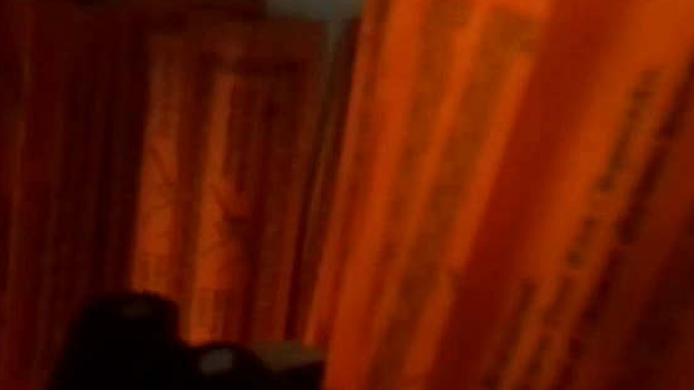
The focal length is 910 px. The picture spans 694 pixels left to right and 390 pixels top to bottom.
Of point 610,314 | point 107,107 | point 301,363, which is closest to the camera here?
point 610,314

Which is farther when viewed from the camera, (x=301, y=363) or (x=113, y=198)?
(x=113, y=198)

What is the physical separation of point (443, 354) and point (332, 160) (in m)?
0.09

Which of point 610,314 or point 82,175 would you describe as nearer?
point 610,314

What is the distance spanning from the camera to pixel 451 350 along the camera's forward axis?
10.7 cm

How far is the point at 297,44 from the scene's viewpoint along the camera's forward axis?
178mm

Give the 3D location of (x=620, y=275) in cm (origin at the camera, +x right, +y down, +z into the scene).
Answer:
(3.1, 0.9, 10.3)

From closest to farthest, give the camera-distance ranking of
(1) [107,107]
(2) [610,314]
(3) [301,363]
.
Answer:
(2) [610,314], (3) [301,363], (1) [107,107]

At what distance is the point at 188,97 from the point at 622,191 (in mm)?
97

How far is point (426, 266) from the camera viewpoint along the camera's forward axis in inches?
4.15

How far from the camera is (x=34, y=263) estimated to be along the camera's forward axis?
0.17m

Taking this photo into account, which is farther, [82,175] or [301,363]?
[82,175]

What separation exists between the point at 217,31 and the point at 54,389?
0.274ft

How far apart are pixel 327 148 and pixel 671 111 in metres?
0.10

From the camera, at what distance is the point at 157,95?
0.561ft

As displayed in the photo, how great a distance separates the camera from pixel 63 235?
0.17m

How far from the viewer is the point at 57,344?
0.18 m

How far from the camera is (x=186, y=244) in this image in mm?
182

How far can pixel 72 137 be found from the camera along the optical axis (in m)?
0.17

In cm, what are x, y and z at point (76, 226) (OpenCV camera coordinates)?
(-5.2, 0.6, 17.5)

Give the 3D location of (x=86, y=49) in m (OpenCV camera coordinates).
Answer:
(-0.048, -0.027, 0.166)
